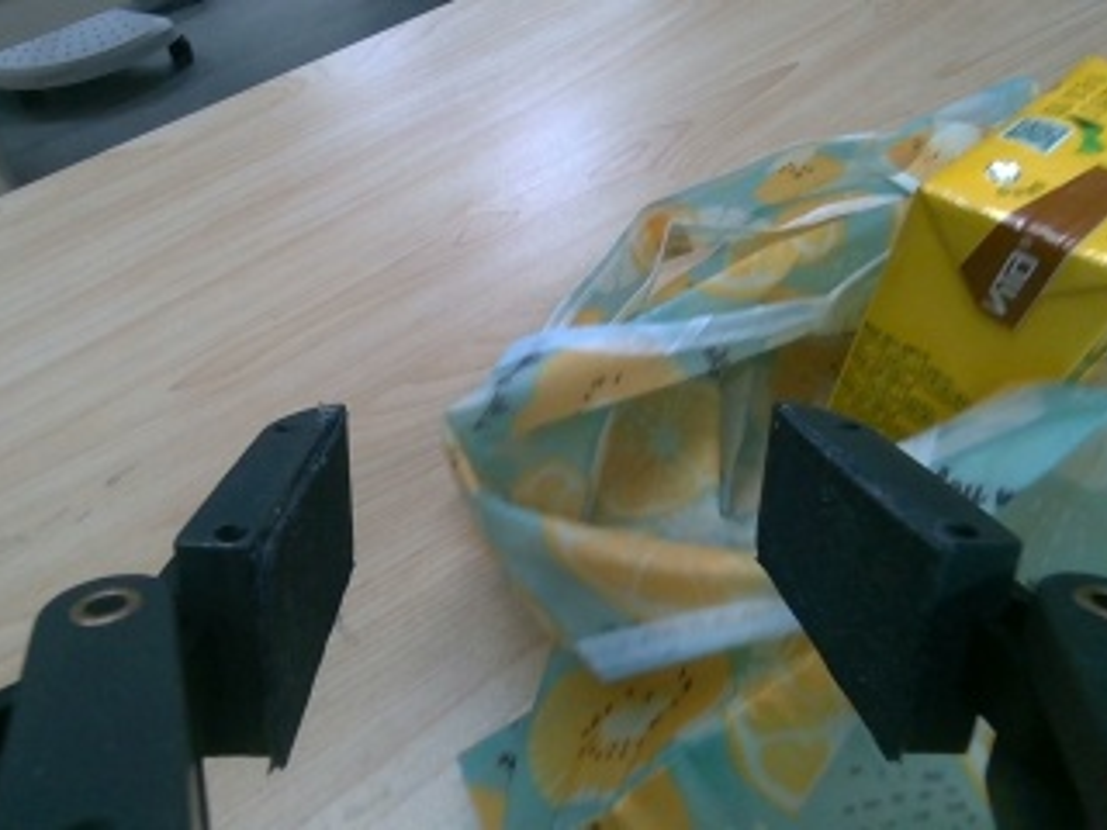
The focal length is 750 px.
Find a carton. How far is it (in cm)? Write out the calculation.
Location: (1049, 233)
Edge pixels: (956, 164), (1103, 356)
Apparent size = √((1103 - 956)² + (356 - 164)²) = 242 px
Actual size ≈ 4.5 cm
Depth = focal length · actual size / apparent size = 750 · 4.5 / 242 = 13.9 cm
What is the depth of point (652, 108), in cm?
35.7
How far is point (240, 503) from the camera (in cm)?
7.7
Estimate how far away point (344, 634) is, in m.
0.214
